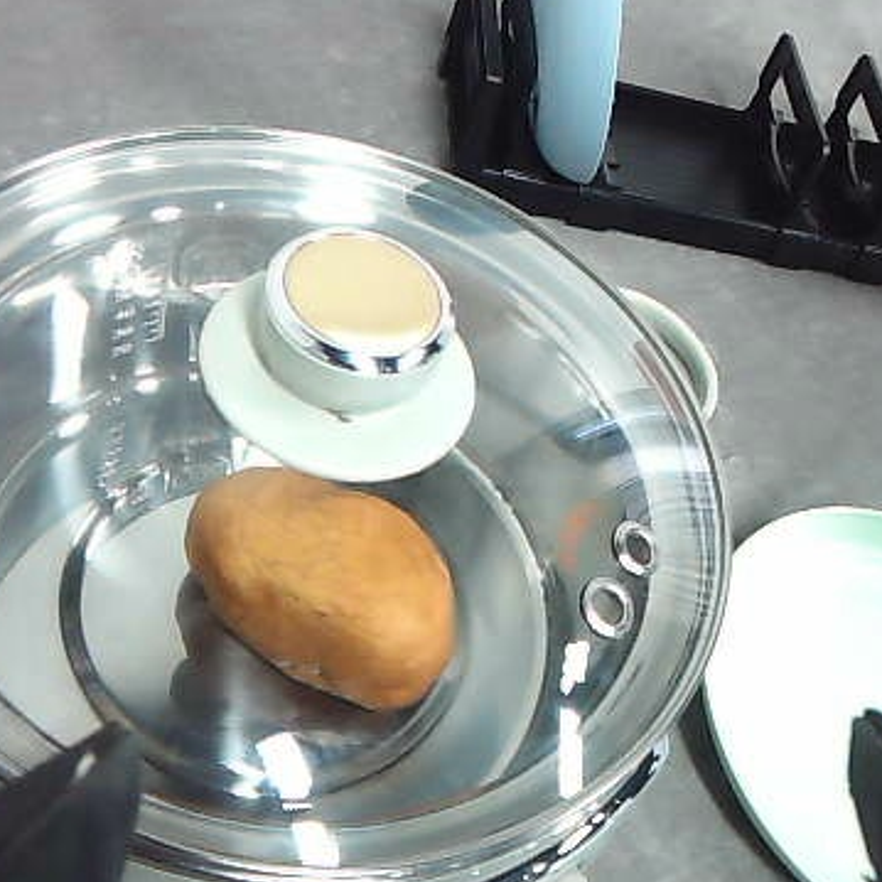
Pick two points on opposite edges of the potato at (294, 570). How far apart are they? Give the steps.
Actual size ≈ 8.9 cm
Edges: (188, 527), (454, 636)
Apparent size = √((454 − 188)² + (636 − 527)²) = 287 px
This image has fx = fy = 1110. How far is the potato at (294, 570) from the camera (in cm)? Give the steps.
Distance from the camera = focal length × actual size / apparent size = 1110 × 8.9 / 287 = 34.4 cm
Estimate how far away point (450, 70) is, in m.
0.65
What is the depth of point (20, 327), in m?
0.33
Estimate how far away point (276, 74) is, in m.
0.62
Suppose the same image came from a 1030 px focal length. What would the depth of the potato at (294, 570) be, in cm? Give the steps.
Distance from the camera = focal length × actual size / apparent size = 1030 × 8.9 / 287 = 31.9 cm
